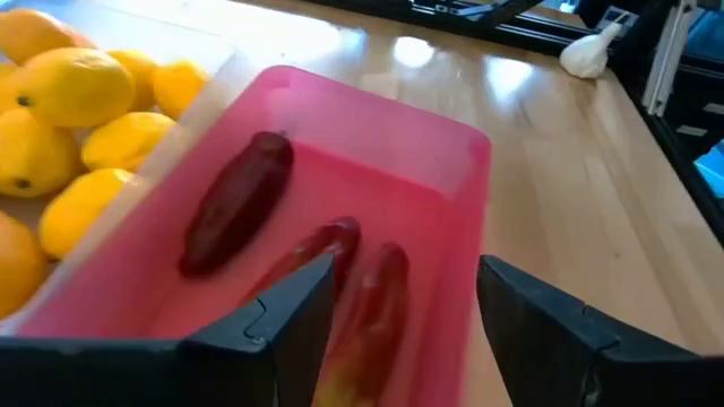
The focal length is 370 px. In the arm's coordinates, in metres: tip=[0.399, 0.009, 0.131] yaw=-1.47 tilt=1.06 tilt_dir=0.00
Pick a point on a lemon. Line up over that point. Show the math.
Lemon: pixel (76, 91)
Going straight down, the gripper lands at: (350, 373)
Gap right in the picture ≈ -0.185 m
Gap up in the picture ≈ 0.146 m
Picture right, in the arm's axes = (cos(yaw), sin(yaw)) = (cos(-1.47), sin(-1.47)) = (0.101, -0.995)
Picture up, in the arm's axes = (-sin(yaw), cos(yaw)) = (0.995, 0.101)
Move = gap right * picture right + gap up * picture up = -0.185 * (0.101, -0.995) + 0.146 * (0.995, 0.101) = (0.127, 0.199) m
Target = tip + move = (0.399, 0.009) + (0.127, 0.199) = (0.526, 0.208) m
Length of the move = sqrt(0.127^2 + 0.199^2) = 0.236 m
Lined up to begin with (within 0.02 m)? 0.236 >= 0.02, so no
